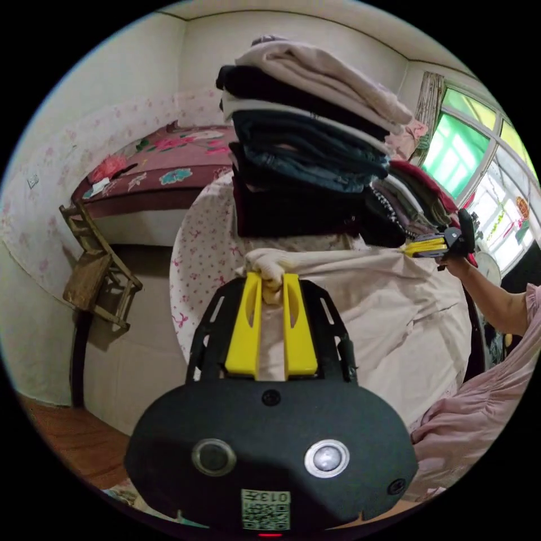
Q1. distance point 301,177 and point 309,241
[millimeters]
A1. It's about 185 mm.

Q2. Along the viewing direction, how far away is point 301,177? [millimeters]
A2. It's about 301 mm away.

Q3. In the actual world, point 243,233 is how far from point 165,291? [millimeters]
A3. roughly 1159 mm

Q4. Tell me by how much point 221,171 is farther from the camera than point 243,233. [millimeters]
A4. Approximately 387 mm.

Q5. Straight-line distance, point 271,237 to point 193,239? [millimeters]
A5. 210 mm or so.

